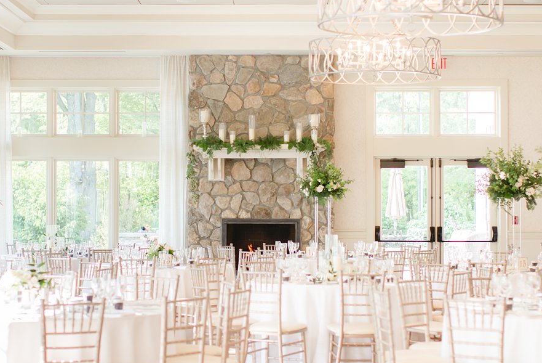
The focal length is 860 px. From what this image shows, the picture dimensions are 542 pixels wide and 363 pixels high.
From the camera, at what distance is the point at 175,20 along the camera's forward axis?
13.3 meters

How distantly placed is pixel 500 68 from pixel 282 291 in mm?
7843

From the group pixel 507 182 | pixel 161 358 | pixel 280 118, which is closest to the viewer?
pixel 161 358

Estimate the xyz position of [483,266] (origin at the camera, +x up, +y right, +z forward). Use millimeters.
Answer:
(-966, 2422, 9805)

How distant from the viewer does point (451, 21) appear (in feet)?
19.9

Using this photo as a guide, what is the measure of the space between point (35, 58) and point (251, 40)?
386 cm

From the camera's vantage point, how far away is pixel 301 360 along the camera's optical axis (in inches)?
312

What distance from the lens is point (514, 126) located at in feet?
47.3

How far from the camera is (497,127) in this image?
14.5m

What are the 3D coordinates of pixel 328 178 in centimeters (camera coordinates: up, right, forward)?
(4, 81, 1198)

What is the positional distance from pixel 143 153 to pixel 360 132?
12.2ft

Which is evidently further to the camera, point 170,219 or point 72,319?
point 170,219

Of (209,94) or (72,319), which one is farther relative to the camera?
(209,94)

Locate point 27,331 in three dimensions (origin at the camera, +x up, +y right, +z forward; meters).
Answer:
(-0.95, -1.55, 5.46)

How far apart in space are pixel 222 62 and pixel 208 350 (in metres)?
8.41

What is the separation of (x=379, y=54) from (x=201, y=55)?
5929mm

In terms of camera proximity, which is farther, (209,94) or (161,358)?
(209,94)

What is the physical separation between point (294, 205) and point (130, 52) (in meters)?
3.64

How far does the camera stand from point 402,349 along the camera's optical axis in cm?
634

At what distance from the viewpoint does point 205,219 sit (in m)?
14.1

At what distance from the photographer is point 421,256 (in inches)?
459

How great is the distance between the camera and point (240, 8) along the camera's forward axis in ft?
42.9

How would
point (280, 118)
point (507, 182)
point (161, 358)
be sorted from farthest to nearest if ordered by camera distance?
point (280, 118)
point (507, 182)
point (161, 358)
